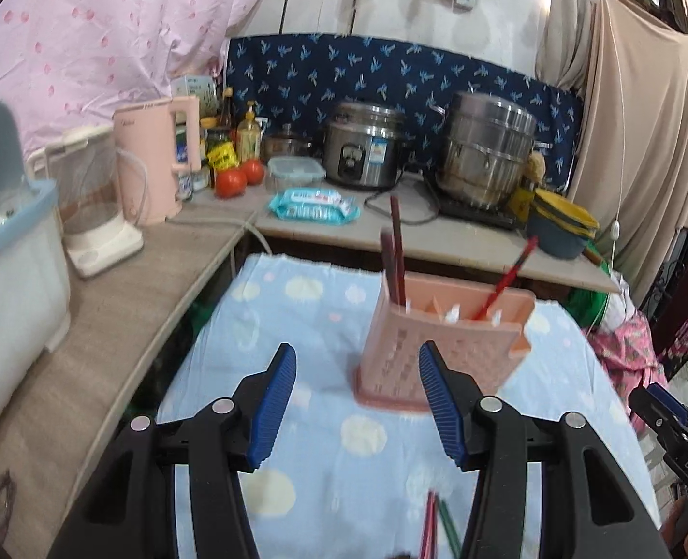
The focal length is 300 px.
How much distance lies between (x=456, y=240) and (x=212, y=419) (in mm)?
687

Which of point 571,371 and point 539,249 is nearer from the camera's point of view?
point 571,371

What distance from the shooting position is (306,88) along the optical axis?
929mm

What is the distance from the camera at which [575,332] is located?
0.47 meters

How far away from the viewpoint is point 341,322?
0.42 metres

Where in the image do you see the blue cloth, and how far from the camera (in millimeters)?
(307, 440), 268 millimeters

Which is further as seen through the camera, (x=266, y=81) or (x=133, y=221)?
(x=266, y=81)

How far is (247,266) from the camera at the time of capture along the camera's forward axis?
19.81 inches

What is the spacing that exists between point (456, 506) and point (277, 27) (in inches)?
56.44

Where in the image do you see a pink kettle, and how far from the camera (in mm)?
[156,164], 445 mm

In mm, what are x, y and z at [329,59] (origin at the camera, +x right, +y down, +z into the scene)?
(-60, -779, 847)

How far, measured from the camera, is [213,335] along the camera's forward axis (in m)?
0.36

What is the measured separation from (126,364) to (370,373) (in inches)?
10.52

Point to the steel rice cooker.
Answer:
(364, 152)

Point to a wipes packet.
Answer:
(313, 203)

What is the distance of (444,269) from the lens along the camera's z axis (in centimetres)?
64.0

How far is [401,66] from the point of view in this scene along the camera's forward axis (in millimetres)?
835

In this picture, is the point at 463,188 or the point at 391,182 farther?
the point at 391,182

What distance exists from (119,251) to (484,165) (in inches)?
32.66

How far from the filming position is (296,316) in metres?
0.41

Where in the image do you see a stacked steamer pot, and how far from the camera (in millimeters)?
(489, 150), 654 millimeters

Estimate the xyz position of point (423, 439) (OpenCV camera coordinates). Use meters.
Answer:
(0.084, 0.176, 0.282)

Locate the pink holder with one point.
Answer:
(440, 343)
